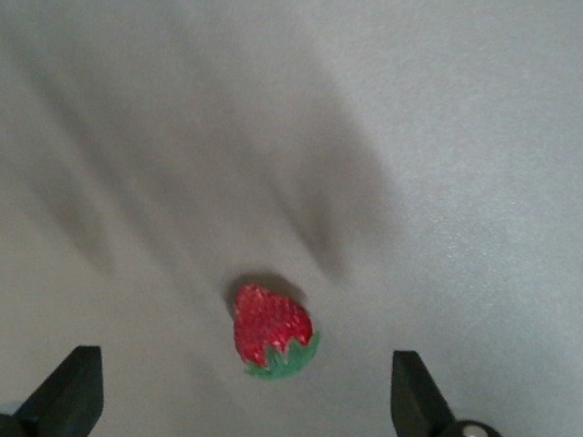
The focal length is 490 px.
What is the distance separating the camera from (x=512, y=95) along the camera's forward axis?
16.8 cm

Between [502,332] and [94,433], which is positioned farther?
[94,433]

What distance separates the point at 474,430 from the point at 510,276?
0.312 feet

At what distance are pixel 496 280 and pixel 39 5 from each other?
0.19 m

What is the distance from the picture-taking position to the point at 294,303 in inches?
7.67

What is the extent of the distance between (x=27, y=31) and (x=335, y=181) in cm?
12.2

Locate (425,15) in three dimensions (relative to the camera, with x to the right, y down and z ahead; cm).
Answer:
(4.4, -6.7, 16.0)

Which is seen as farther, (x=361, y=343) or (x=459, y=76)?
(x=361, y=343)

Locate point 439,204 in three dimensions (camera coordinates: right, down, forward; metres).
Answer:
(0.054, -0.005, 0.182)

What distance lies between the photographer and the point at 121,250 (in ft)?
0.63

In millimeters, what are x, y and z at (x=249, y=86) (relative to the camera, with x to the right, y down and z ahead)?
(-15, -46, 170)

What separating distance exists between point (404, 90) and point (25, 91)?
137mm

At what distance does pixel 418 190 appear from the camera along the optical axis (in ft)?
0.59

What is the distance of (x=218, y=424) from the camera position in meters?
0.22

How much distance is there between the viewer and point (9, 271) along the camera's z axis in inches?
7.83

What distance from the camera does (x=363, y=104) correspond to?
17.1 centimetres

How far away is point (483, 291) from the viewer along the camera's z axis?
0.19 m

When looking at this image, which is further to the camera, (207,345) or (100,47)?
(207,345)

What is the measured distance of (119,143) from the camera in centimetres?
17.9

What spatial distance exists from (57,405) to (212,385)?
0.319 feet

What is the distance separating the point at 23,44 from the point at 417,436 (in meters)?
0.18

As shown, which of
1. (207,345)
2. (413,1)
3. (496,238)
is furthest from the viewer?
(207,345)

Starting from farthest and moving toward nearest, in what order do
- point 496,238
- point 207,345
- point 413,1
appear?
point 207,345 → point 496,238 → point 413,1
